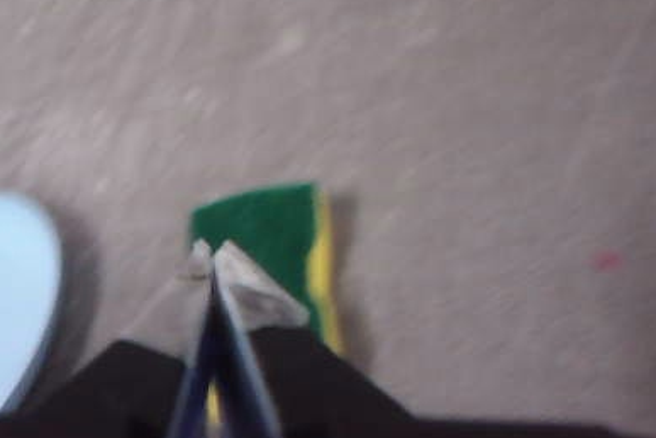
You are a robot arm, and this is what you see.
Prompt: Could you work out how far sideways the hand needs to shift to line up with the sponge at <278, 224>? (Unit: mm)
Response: Right by 29 millimetres.

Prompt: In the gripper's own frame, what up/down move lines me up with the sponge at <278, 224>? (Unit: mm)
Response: Down by 97 millimetres.

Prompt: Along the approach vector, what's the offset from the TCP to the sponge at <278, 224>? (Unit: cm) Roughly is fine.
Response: 19 centimetres.

